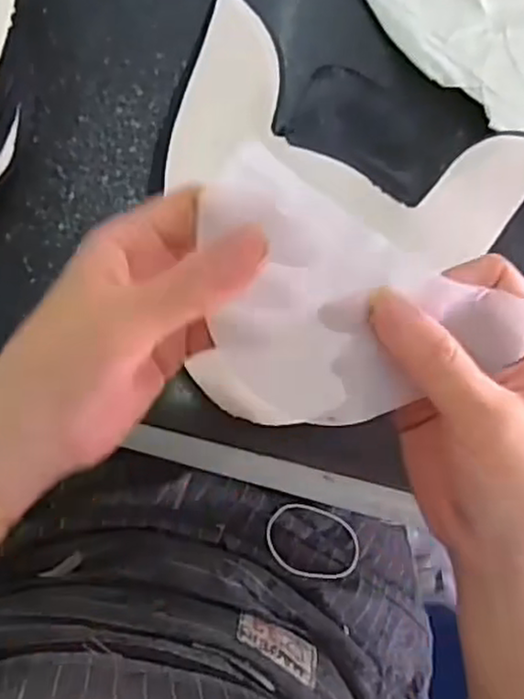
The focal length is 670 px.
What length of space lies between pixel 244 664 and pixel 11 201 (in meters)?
0.28

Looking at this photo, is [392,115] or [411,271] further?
[392,115]

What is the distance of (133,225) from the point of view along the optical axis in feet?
0.81

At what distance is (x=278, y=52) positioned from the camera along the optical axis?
36.7 centimetres

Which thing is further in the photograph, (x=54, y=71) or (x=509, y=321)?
(x=54, y=71)

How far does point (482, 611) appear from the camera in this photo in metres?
0.27

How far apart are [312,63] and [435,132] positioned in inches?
3.02

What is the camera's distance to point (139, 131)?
0.35m

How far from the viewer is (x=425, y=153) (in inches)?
14.64

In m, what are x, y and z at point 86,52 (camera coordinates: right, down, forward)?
(-0.092, -0.154, 0.347)

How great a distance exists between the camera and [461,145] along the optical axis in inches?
14.64

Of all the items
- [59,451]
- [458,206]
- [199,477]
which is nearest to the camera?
[59,451]

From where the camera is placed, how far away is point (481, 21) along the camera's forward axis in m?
0.39

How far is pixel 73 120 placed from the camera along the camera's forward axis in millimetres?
340

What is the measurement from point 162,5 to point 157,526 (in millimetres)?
294

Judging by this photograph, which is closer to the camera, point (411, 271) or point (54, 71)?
point (411, 271)

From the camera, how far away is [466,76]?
1.223 feet

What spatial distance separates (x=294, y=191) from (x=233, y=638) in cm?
25.4

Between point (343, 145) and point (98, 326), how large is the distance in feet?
0.67

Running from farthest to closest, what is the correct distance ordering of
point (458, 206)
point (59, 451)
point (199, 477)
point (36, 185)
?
point (199, 477)
point (458, 206)
point (36, 185)
point (59, 451)

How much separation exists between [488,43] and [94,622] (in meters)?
0.39

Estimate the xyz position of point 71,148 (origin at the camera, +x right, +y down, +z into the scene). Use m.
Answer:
(-0.098, -0.102, 0.339)

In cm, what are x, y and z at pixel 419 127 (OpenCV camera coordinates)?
(8.5, -12.1, 37.4)
